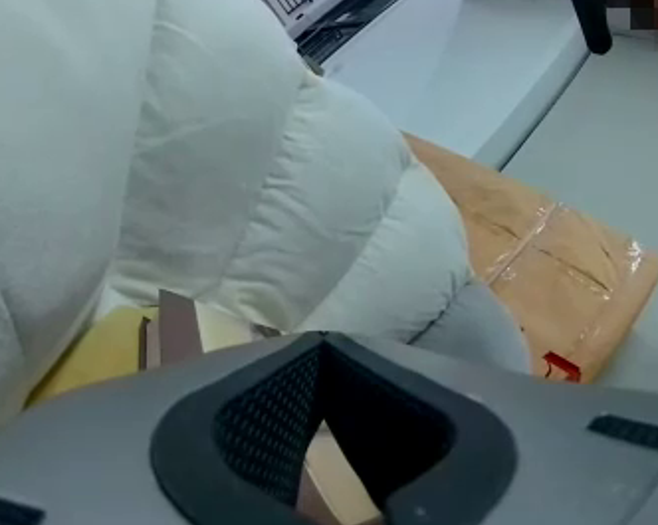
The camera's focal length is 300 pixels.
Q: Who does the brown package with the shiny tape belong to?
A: I can't tell from the photo who owns the brown package.
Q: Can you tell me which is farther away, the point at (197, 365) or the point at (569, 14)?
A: Comparing the point at (197, 365) with the point at (569, 14), the object at greater depth is the point at (569, 14).
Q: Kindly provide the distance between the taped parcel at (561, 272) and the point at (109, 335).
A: The 3D distance between the taped parcel at (561, 272) and the point at (109, 335) comes to 100.5 cm.
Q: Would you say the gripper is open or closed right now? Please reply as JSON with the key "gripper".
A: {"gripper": "open"}
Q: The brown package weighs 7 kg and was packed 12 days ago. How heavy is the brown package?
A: The brown package weighs 7 kg.
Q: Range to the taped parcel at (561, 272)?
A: The camera depth at the taped parcel at (561, 272) is 76.1 cm.
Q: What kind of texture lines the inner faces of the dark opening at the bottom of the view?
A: A dimpled, mesh-like grid
